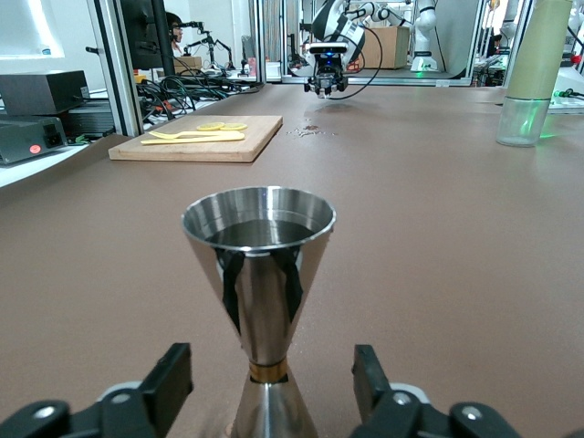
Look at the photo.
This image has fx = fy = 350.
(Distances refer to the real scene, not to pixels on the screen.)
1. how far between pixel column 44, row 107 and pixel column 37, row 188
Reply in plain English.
297 mm or so.
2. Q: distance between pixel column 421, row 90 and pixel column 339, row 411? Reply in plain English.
Around 1618 mm.
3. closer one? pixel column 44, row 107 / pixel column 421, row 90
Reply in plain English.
It's pixel column 44, row 107.
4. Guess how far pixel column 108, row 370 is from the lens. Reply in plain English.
Pixel column 108, row 370 sits about 193 mm away.
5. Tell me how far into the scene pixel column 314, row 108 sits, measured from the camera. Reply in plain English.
Roughly 1075 mm from the viewpoint.
